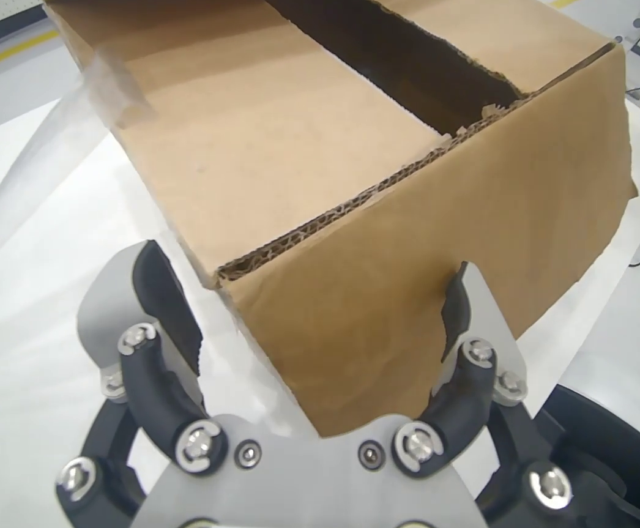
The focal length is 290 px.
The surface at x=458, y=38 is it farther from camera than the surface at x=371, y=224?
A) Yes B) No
A
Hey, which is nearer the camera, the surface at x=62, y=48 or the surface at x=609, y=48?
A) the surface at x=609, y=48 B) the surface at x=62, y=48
A
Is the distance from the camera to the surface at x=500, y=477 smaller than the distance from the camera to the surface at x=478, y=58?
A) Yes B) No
A
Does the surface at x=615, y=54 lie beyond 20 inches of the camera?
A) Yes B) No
B
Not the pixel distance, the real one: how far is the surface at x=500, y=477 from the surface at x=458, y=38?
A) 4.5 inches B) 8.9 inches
B
